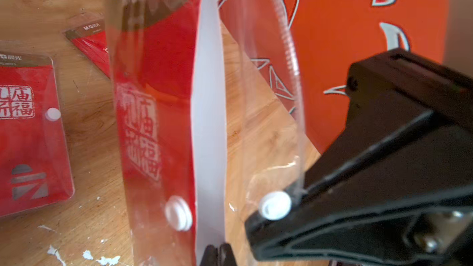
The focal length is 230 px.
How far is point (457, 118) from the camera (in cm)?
8.0
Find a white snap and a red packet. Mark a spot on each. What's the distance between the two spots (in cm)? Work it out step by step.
White snap: at (274, 206), depth: about 8.4 cm
Red packet: at (11, 166), depth: about 19.9 cm
Gap in the image plane: about 20.4 cm
Depth gap = 19.9 - 8.4 = 11.5 cm
Total distance = sqrt(gap in the image plane^2 + depth gap^2) = sqrt(20.4^2 + 11.5^2) = 23.4 cm
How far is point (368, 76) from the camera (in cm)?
10.9
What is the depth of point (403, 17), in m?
0.420
